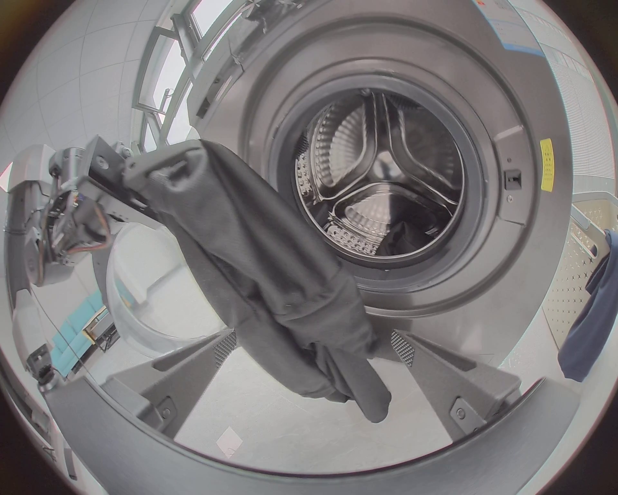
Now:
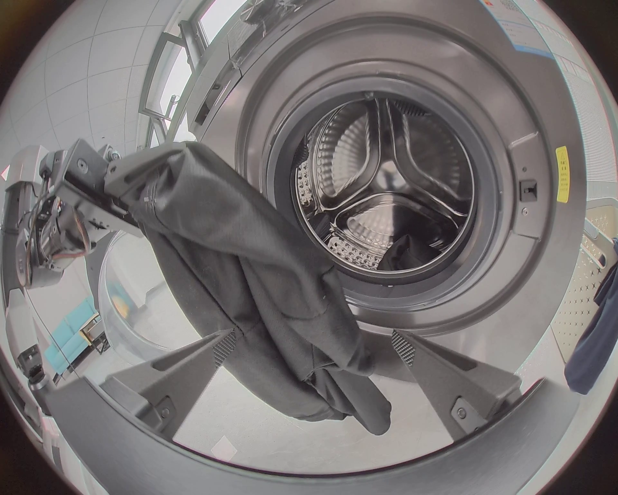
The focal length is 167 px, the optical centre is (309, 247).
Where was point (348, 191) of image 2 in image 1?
[346, 181]
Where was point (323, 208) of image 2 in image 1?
[321, 197]
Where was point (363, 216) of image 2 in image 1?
[361, 204]
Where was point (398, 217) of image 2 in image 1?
[394, 205]
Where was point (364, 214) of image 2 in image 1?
[362, 203]
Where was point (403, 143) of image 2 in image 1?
[399, 134]
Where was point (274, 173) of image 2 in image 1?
[276, 164]
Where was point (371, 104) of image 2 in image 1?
[368, 97]
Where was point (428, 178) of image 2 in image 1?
[423, 168]
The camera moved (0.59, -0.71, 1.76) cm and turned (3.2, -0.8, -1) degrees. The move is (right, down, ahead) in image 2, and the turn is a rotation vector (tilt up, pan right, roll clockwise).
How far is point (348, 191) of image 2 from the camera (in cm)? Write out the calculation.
Match in image 1: (346, 181)
Lens distortion: small
Without the rotation = (346, 181) rotated by (-3.2, 0.8, 1) degrees = (349, 192)
Disparity in x = 349 - 348 = 1 px, too small to triangulate
Depth ≈ 49.2 cm
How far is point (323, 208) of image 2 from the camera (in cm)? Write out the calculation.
Match in image 1: (321, 197)
Lens distortion: small
Without the rotation = (321, 197) rotated by (-3.2, 0.8, 1) degrees = (324, 207)
Disparity in x = 324 - 323 = 1 px, too small to triangulate
Depth ≈ 57.9 cm
